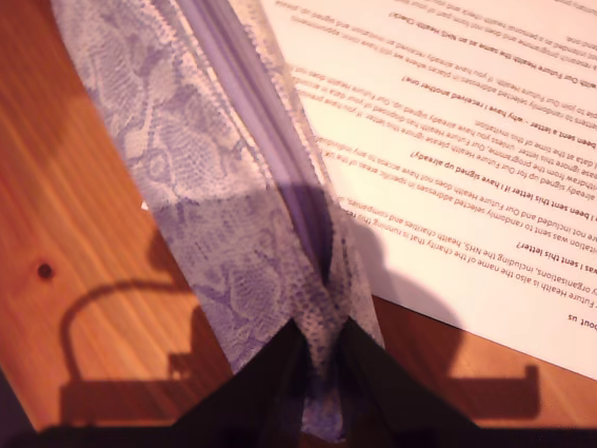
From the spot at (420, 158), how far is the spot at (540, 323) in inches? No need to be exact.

3 inches.

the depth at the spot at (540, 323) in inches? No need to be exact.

7 inches.

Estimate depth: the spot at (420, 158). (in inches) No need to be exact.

8 inches.

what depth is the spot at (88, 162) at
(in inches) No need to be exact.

8 inches.

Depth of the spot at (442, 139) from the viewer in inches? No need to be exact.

8 inches.

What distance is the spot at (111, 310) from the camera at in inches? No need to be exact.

8 inches.

